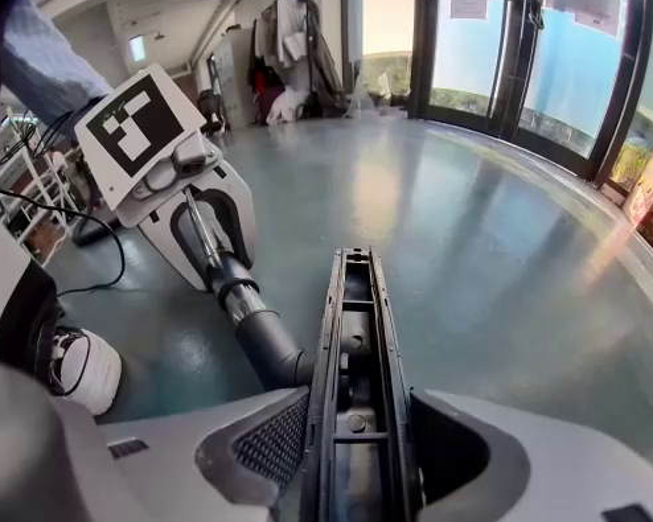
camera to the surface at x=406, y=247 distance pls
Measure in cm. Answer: 32.6 centimetres
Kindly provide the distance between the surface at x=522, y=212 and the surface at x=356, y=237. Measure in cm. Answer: 48.9 centimetres
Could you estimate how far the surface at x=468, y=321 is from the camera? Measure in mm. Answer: 210 millimetres
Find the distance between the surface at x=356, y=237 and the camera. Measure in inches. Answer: 14.1 inches
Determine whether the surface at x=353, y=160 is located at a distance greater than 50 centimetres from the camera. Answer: Yep
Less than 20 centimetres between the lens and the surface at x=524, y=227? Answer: Nope
